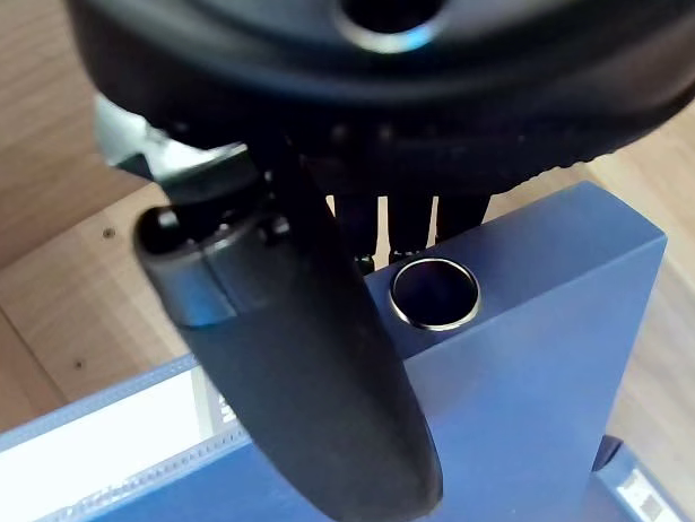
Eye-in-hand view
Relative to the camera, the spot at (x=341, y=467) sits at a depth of 68 mm.
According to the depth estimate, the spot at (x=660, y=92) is 50 mm from the camera.
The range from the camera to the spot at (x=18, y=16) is 233 mm.
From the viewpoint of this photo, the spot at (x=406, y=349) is 82 mm away.
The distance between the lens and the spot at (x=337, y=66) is 44 mm.
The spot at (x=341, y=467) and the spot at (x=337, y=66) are 71 mm apart.
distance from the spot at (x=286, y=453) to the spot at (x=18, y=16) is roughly 338 mm
